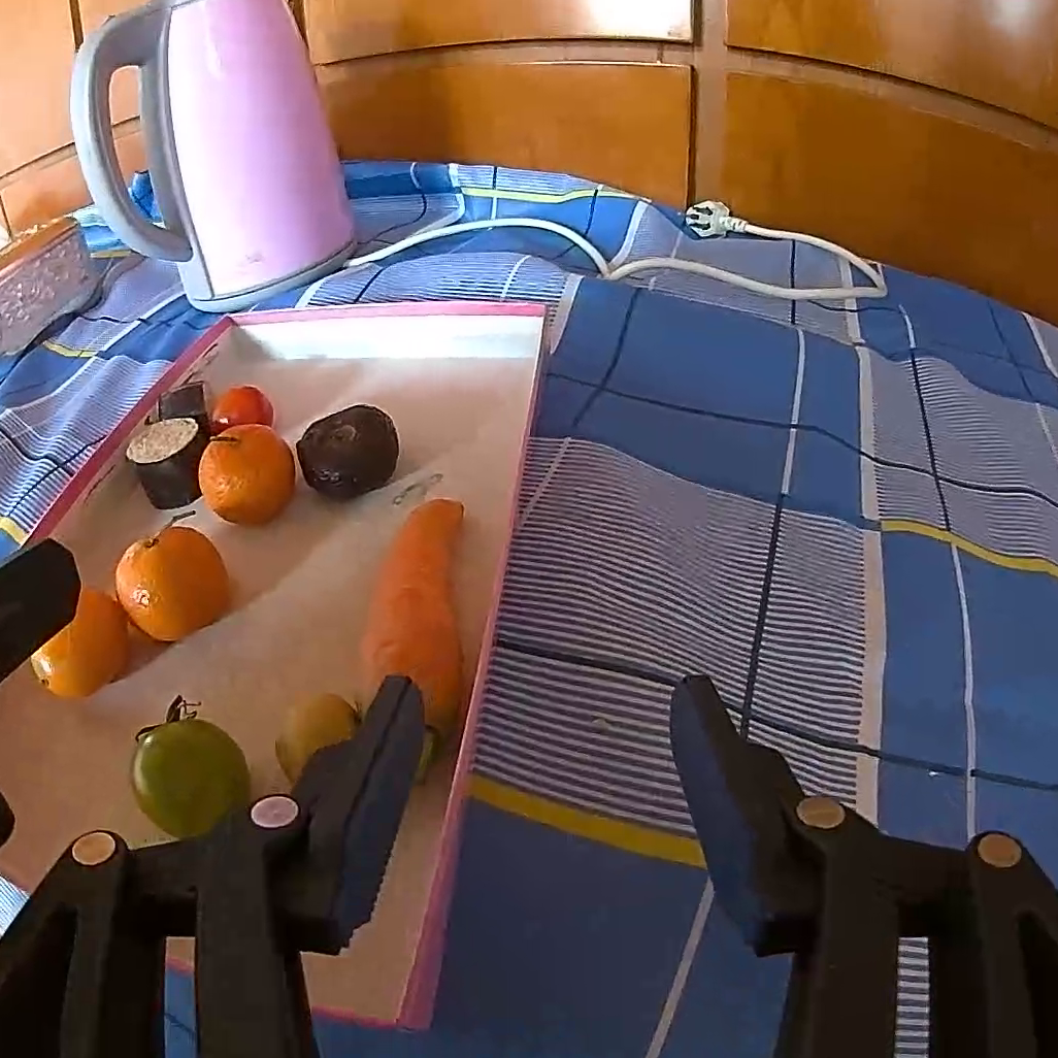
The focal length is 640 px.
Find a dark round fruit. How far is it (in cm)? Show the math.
Pixel: (350, 454)
Edge pixels: (302, 472), (396, 433)
Apparent span = sqrt((396 - 302)^2 + (472 - 433)^2) = 102 px
Physical span ≈ 4.0 cm
Distance from the camera = focal length * physical span / apparent span = 640 * 4.0 / 102 = 25.1 cm
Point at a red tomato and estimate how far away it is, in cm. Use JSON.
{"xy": [246, 402], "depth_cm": 25.9}
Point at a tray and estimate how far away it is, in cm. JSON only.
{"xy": [453, 369], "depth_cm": 30.8}
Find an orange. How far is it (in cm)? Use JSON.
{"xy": [172, 574], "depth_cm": 17.8}
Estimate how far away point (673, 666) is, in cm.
18.9
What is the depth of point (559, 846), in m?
0.148
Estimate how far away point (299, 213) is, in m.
0.381
